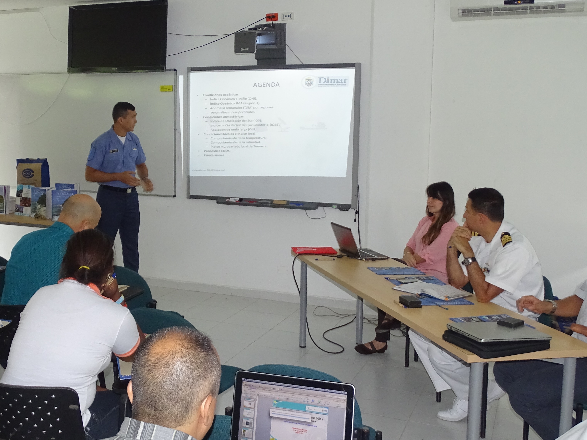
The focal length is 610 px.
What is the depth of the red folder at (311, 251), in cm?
435.9
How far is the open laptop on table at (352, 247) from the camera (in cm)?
417.2
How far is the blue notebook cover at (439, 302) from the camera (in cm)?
299.0
